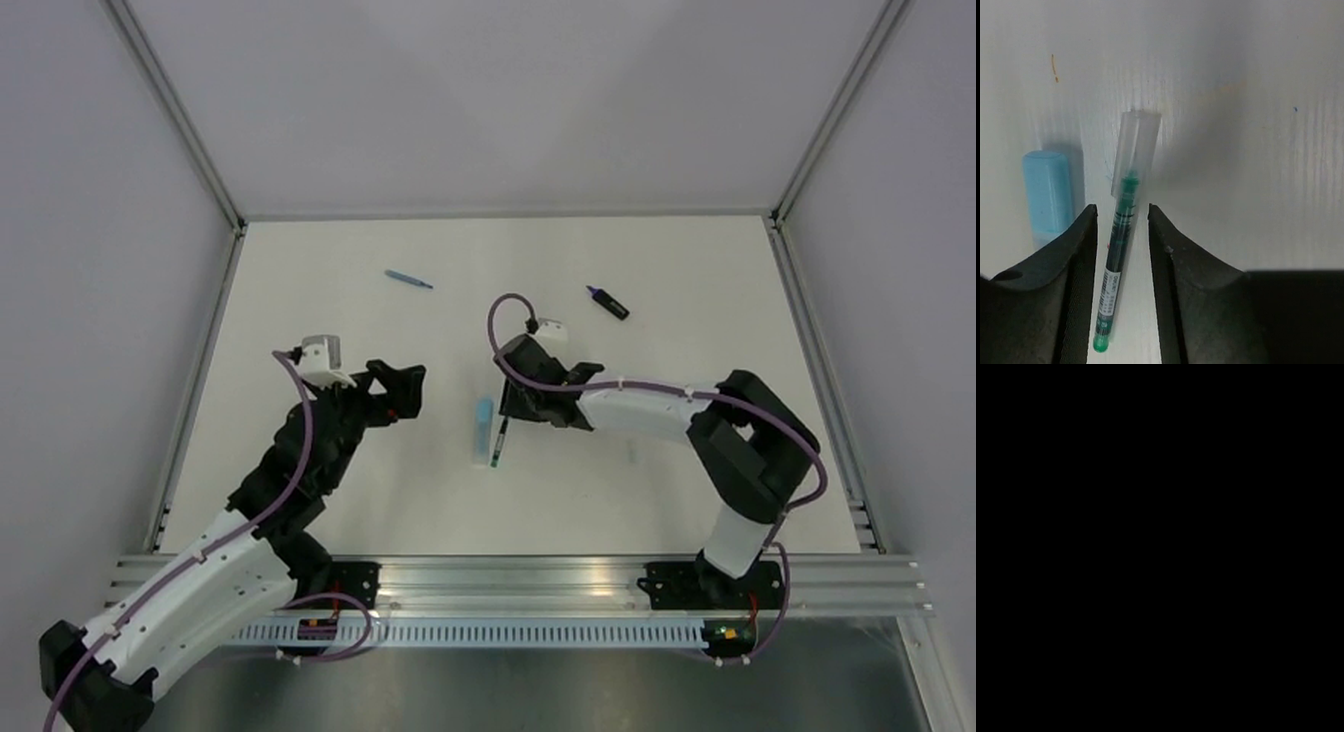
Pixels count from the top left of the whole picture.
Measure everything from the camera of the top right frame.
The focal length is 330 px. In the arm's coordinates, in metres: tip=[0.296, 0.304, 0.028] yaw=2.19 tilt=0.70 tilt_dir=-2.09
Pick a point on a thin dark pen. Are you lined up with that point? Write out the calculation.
Thin dark pen: pixel (1115, 275)
Going straight down, the gripper lands at: (1127, 206)
Error right in the image ~ -0.007 m
Error up in the image ~ -0.039 m
Image right, in the arm's axes = (cos(yaw), sin(yaw)) = (cos(2.19), sin(2.19)) = (-0.580, 0.814)
Image up, in the arm's axes = (-sin(yaw), cos(yaw)) = (-0.814, -0.580)
Move = error right * image right + error up * image up = -0.007 * (-0.580, 0.814) + (-0.039) * (-0.814, -0.580) = (0.036, 0.017) m
New position = tip + move = (0.296, 0.304) + (0.036, 0.017) = (0.332, 0.321) m
Length of the move = sqrt(0.036**2 + 0.017**2) = 0.040 m
Lined up (within 0.02 m)? 0.040 >= 0.02, so no
